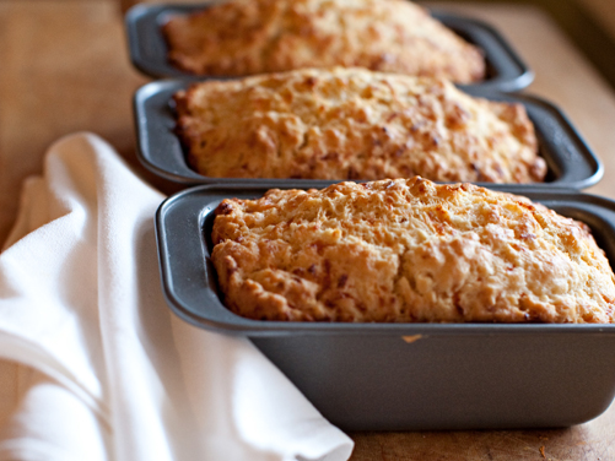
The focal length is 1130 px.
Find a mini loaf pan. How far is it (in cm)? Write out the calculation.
Position in the image: (178, 171)
Edges: (138, 134), (594, 156)
Size in the image = √((594 - 138)² + (156 - 134)²) = 457 px
Real size ≈ 16.7 cm
Distance = focal length × real size / size in the image = 1130 × 16.7 / 457 = 41.3 cm
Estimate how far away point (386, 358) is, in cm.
31.4
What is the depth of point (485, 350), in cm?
31.4
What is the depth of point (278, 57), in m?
0.47
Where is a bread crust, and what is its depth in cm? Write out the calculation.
Position in the image: (410, 259)
Edges: (215, 244), (613, 274)
Size in the image = √((613 - 215)² + (274 - 244)²) = 399 px
Real size ≈ 11.8 cm
Distance = focal length × real size / size in the image = 1130 × 11.8 / 399 = 33.4 cm
